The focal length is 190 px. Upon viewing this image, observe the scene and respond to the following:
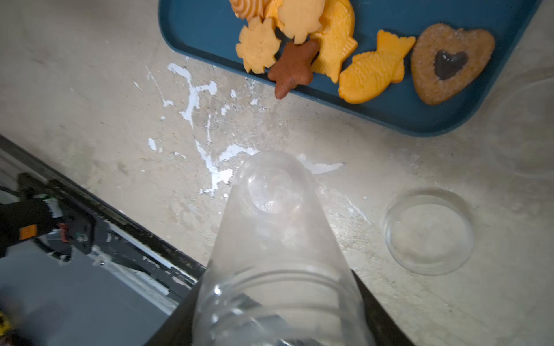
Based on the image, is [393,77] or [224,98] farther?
[224,98]

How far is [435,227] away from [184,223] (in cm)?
29.2

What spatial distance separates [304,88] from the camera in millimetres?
185

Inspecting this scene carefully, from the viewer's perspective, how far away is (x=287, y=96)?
0.197 metres

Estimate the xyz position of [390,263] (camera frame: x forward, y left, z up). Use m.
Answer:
(0.196, -0.115, -0.086)

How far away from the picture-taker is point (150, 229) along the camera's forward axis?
297 millimetres

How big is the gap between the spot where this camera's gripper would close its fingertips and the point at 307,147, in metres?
0.133

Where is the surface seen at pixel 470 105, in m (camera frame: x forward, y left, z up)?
(0.146, -0.146, 0.047)

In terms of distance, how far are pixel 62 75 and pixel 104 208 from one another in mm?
199

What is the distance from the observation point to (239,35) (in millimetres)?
183

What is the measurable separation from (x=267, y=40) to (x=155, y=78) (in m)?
0.157

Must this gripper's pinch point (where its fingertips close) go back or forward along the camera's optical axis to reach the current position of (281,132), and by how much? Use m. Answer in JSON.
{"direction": "forward", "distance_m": 0.111}

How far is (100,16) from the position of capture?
0.827 feet

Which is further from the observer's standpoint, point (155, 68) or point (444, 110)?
point (155, 68)

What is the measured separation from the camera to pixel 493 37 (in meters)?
0.140

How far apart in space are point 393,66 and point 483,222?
5.73 inches

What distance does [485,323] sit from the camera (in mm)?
180

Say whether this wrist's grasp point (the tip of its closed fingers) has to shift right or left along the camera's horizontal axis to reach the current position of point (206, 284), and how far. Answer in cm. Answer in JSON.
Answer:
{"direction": "left", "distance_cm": 3.0}

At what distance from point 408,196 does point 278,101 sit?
151 millimetres

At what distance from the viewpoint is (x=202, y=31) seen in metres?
0.209

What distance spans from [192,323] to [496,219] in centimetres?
23.5

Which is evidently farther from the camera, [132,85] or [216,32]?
[132,85]

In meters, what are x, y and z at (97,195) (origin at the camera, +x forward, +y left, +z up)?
(0.322, 0.297, -0.036)

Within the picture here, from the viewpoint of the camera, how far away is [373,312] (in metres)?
0.068

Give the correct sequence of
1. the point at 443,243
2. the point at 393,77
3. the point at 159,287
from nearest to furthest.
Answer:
the point at 393,77 < the point at 443,243 < the point at 159,287

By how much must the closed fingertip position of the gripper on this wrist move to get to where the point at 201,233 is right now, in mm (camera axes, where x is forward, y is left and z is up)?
(171, 102, -27)

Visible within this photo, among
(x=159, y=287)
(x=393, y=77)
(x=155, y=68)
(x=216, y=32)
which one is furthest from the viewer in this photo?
(x=159, y=287)
